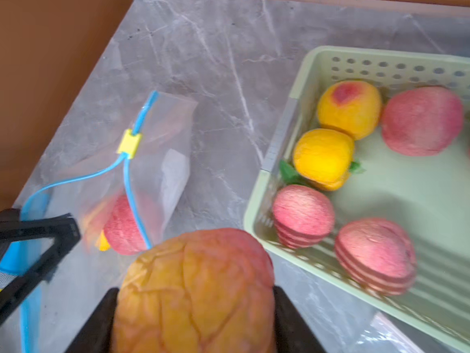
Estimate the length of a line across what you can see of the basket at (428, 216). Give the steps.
True size: about 21.5 cm
Edges: (416, 327), (447, 56)
Size in pixels = sqrt((447 - 416)^2 + (327 - 56)^2) = 273 px
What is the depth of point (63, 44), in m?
0.573
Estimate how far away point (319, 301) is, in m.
0.291
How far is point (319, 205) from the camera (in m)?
0.268
